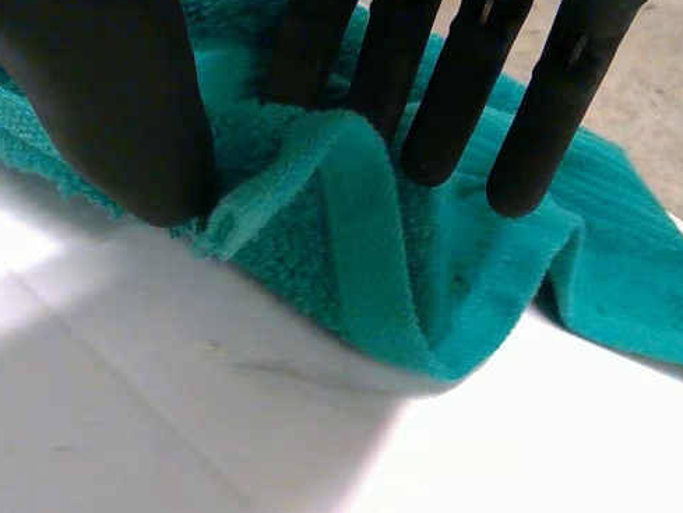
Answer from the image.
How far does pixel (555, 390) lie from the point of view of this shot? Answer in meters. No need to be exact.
0.19 meters.
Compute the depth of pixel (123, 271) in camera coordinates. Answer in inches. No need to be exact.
5 inches.
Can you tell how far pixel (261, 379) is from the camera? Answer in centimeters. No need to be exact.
13 centimeters.
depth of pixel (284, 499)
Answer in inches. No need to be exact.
4 inches.
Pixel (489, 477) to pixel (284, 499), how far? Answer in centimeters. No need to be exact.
6 centimeters.
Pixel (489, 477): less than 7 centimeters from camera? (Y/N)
N.
